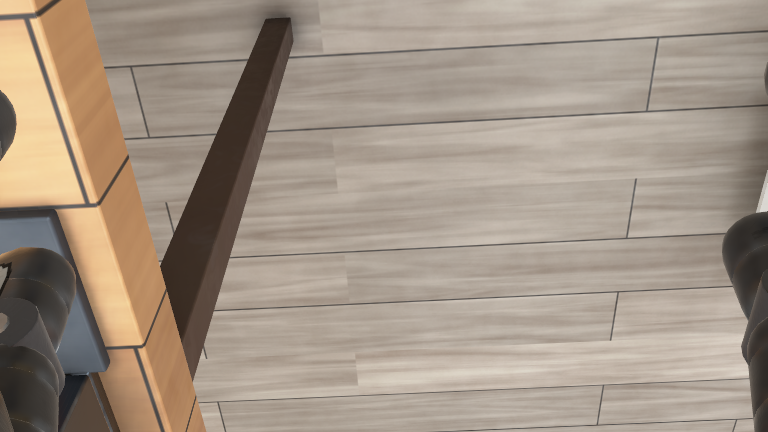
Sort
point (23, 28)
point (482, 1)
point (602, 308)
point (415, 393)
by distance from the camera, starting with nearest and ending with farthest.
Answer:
point (23, 28)
point (482, 1)
point (602, 308)
point (415, 393)

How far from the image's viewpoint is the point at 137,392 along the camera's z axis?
403 mm

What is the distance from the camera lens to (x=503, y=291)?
141.5 centimetres

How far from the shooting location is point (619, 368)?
60.30 inches

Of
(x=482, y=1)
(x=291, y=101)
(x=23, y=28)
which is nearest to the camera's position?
(x=23, y=28)

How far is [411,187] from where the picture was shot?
1283mm

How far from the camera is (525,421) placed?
162.0 cm

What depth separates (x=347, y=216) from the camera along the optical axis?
4.318 feet

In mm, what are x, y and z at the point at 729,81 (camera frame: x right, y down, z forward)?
(570, -222, 1177)

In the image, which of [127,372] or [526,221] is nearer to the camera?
[127,372]

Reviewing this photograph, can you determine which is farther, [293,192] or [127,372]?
[293,192]

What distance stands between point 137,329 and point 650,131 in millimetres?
1052

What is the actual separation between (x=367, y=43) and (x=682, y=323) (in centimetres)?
87.2

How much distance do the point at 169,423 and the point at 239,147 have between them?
37.9 centimetres

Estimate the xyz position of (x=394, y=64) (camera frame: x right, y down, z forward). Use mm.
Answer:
(17, -246, 1157)

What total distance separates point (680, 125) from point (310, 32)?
25.38 inches

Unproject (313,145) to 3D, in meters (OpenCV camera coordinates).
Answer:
(-0.122, -0.122, 1.236)

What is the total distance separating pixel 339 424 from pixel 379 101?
0.797 meters

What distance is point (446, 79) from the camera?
1.172 meters

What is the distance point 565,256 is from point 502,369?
1.029 feet

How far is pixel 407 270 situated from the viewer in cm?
138.5

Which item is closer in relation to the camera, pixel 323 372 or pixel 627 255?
pixel 627 255

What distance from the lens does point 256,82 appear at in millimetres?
893
